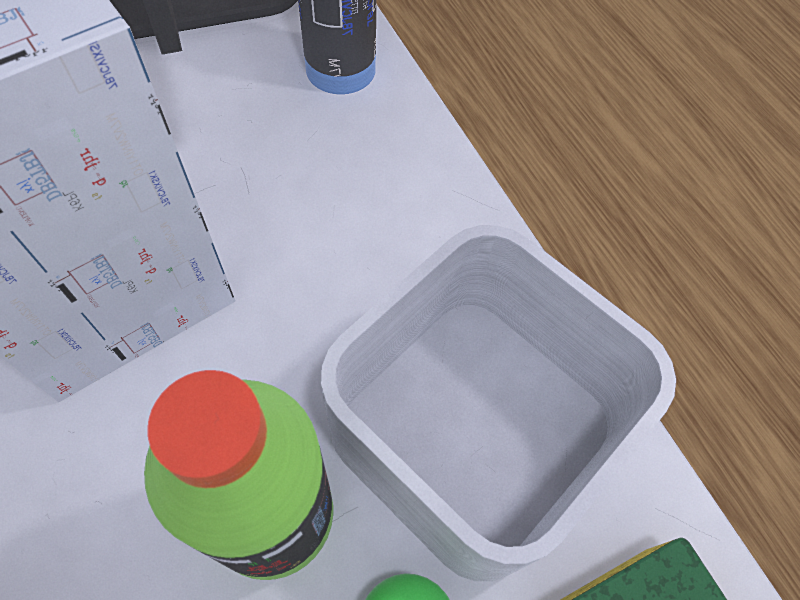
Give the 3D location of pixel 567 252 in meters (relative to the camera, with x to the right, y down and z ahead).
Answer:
(0.298, -0.084, 1.164)

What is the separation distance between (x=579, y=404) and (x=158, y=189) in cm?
21.8

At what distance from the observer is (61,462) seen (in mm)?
305

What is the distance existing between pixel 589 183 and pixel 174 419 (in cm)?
117.0

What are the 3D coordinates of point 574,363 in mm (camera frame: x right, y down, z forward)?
(85, 31, 320)

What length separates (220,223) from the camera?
37.1 cm

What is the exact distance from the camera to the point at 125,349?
12.54 inches

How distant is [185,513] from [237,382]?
46 mm

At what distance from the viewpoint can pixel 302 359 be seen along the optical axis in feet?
1.098

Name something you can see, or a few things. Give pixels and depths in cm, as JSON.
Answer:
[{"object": "bin", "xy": [492, 400], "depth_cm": 32.5}]

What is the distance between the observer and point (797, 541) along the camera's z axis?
0.948 metres

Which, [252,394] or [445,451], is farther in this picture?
[445,451]

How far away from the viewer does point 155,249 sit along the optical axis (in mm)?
276

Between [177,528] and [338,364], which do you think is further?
[338,364]

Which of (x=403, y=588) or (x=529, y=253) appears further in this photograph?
(x=529, y=253)

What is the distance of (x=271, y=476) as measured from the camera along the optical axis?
195 mm

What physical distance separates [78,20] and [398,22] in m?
1.341

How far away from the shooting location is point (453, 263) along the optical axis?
0.976 ft
